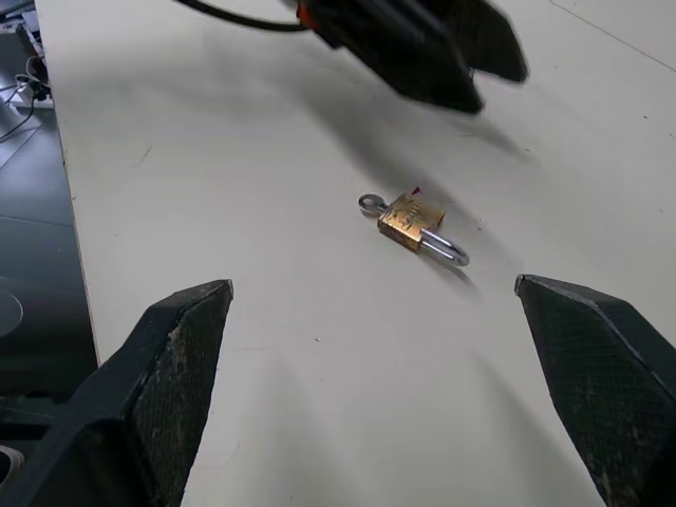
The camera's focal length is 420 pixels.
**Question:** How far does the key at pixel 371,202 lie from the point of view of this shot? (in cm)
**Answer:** 21 cm

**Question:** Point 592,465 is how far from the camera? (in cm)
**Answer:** 7 cm

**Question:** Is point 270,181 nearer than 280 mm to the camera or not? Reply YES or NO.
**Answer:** YES

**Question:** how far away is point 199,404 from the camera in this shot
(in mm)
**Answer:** 80 mm

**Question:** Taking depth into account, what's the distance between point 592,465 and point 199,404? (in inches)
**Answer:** 3 in

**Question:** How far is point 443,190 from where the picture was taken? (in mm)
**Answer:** 213 mm

